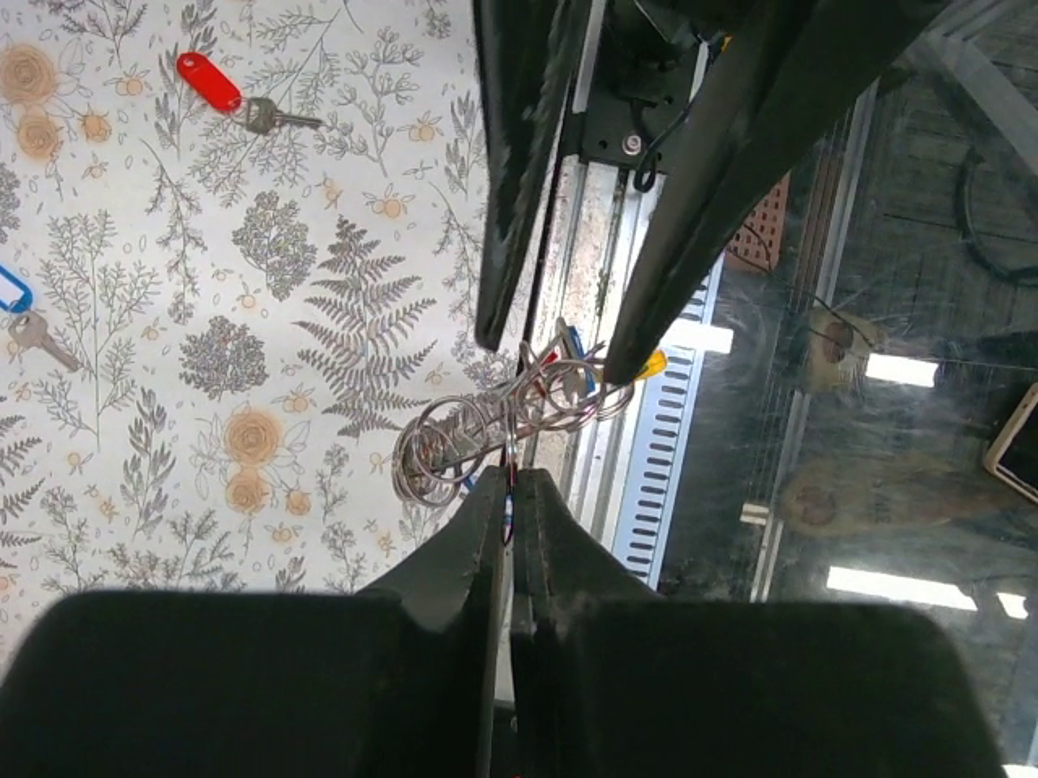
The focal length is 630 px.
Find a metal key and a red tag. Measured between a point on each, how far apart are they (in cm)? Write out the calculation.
Metal key: pixel (30, 333), depth: about 44.0 cm
Red tag: pixel (197, 68), depth: about 42.6 cm
Gap in the image plane: about 21.9 cm
Depth gap = 44.0 - 42.6 = 1.4 cm
Straight-line distance = sqrt(gap in the image plane^2 + depth gap^2) = sqrt(21.9^2 + 1.4^2) = 21.9 cm
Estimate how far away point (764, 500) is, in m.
0.480
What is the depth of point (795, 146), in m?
0.089
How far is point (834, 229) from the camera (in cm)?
46.8
